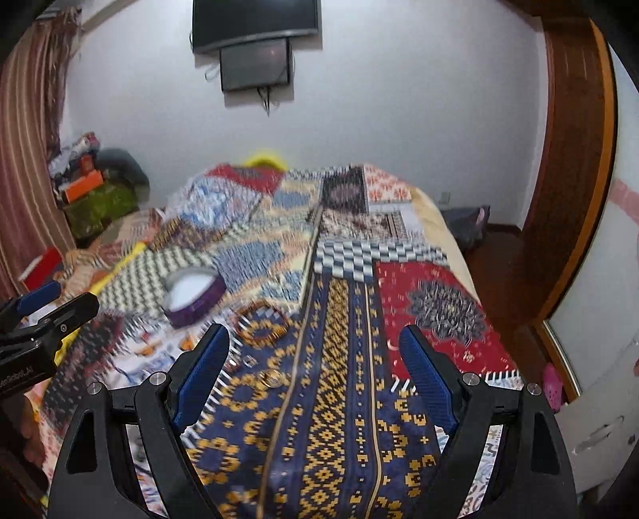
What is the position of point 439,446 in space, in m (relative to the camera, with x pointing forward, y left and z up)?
(0.129, -0.097, -0.138)

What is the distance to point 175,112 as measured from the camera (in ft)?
3.88

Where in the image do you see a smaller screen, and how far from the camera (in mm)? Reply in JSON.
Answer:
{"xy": [255, 64], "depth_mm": 993}

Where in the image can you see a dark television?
[255, 20]

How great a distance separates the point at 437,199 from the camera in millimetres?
1533

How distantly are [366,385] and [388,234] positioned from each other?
16.93 inches

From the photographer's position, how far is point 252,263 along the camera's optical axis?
0.39 metres

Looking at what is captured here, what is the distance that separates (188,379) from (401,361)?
199 mm

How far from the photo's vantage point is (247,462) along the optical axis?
0.12m

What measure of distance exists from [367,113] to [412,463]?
152.2 centimetres

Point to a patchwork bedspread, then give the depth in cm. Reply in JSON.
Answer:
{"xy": [359, 319], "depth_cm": 27.3}

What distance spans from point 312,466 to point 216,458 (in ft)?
0.21

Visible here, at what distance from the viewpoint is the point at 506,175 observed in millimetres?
1351

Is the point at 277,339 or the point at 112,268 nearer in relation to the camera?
the point at 277,339

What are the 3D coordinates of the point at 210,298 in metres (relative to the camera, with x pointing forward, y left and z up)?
(0.320, 0.139, -0.048)

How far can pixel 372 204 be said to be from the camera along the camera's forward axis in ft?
2.19

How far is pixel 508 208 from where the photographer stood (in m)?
1.51

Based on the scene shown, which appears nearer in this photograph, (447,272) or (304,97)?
(447,272)

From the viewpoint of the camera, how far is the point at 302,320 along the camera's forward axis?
26.6 centimetres

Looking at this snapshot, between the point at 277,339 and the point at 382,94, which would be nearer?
the point at 277,339
